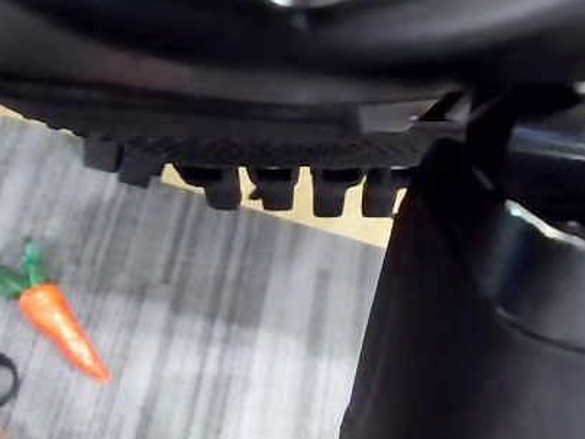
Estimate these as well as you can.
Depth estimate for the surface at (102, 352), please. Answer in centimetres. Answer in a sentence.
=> The camera is separated from the surface at (102, 352) by 57.0 centimetres.
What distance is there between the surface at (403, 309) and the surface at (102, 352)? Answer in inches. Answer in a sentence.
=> The surface at (403, 309) and the surface at (102, 352) sit about 23.4 inches from each other.
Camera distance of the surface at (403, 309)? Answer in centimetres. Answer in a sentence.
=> The surface at (403, 309) has a depth from the camera of 6.6 centimetres.
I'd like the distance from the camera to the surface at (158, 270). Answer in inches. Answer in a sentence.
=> The surface at (158, 270) sits 24.4 inches from the camera.
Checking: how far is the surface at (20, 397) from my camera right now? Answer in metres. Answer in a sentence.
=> From the lens, the surface at (20, 397) is about 0.525 metres away.
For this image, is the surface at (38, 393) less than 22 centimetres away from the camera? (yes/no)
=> no
